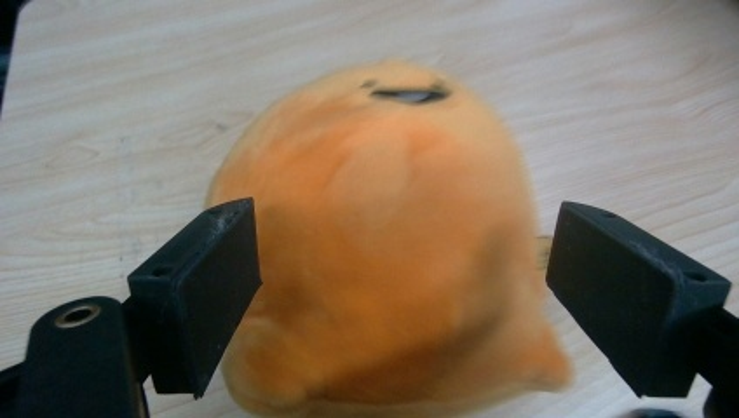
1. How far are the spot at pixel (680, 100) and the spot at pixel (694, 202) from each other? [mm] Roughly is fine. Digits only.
84
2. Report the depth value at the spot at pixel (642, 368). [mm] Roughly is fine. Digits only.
73
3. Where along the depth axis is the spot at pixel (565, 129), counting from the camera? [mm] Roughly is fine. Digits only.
244
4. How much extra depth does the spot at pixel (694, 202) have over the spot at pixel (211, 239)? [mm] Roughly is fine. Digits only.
135
